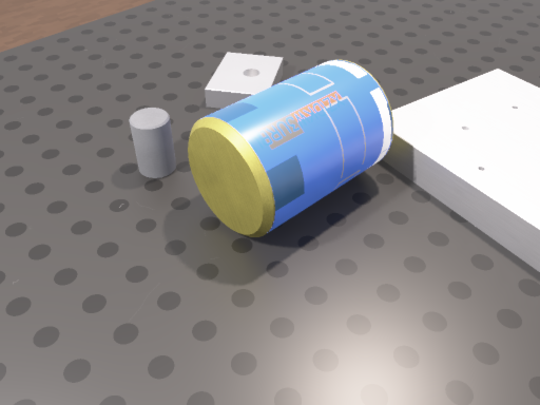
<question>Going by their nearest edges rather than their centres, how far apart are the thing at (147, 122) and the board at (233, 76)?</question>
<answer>Roughly 73 mm.</answer>
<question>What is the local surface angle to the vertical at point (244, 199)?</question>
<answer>Roughly 0 deg.</answer>
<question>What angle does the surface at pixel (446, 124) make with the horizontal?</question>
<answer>Roughly 0 deg.</answer>
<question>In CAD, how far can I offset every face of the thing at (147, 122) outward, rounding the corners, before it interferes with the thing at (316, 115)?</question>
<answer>Roughly 31 mm.</answer>
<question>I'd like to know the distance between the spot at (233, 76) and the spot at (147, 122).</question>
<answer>Roughly 122 mm.</answer>
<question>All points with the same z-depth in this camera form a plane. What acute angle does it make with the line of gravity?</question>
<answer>Roughly 41 deg.</answer>
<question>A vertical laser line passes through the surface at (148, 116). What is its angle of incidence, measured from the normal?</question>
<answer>Roughly 0 deg.</answer>
